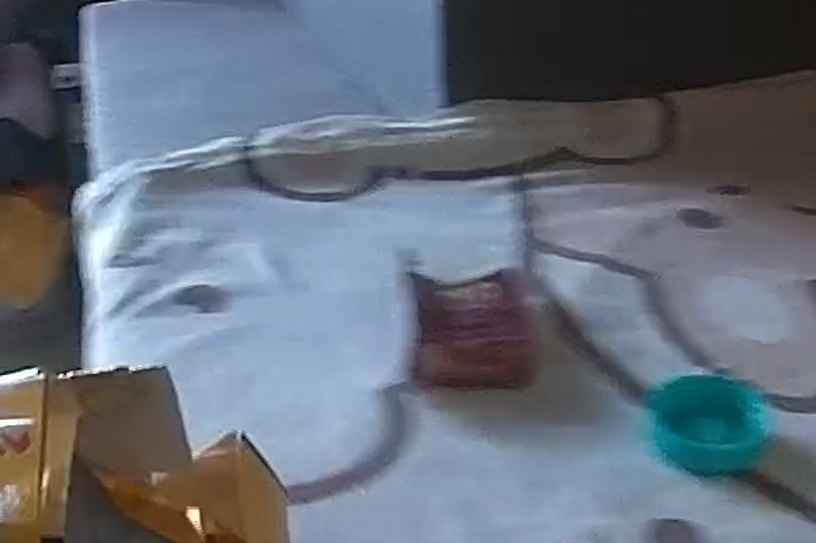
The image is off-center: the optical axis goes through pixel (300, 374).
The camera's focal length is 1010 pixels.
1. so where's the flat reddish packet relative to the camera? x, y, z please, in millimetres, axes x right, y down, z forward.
(72, -23, 431)
